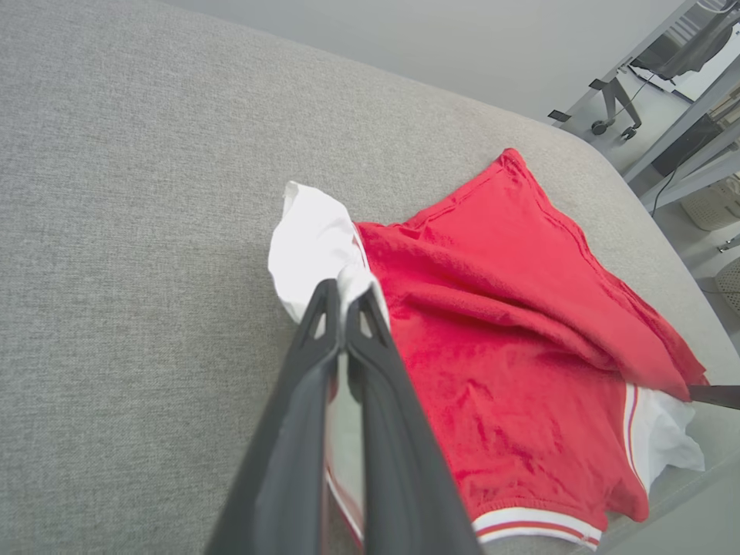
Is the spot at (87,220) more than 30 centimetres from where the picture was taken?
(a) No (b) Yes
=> (a)
